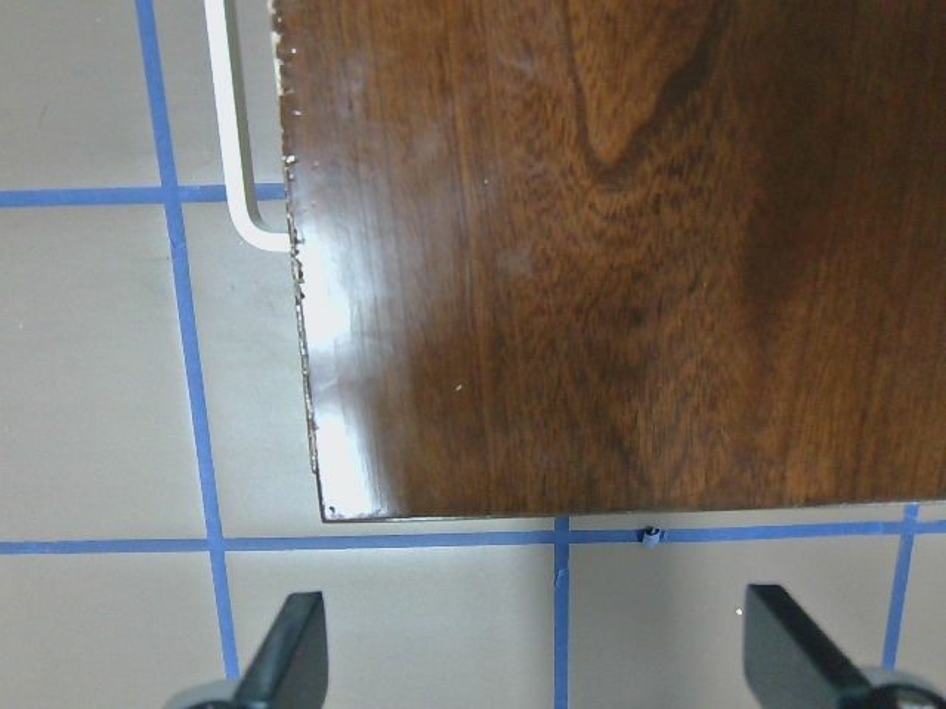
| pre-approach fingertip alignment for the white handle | 11.9cm to the left, then 17.8cm up |
